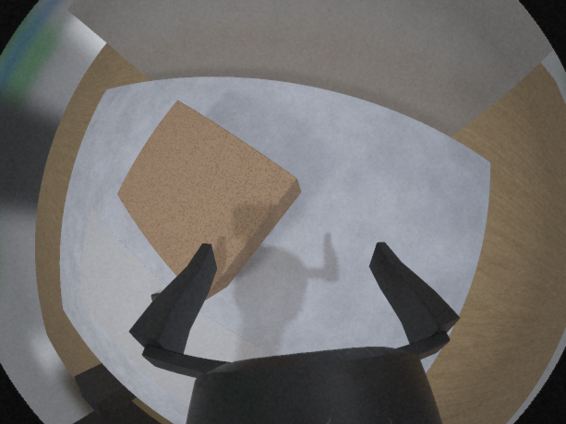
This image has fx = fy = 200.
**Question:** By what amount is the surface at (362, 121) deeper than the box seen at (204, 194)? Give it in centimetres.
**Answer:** roughly 4.5 centimeters

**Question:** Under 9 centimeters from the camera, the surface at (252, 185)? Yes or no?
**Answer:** no

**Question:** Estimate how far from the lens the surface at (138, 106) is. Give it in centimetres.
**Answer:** roughly 27.7 centimeters

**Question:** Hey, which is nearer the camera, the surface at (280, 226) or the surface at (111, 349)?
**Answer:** the surface at (280, 226)

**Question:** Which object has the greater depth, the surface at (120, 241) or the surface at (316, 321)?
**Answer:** the surface at (120, 241)

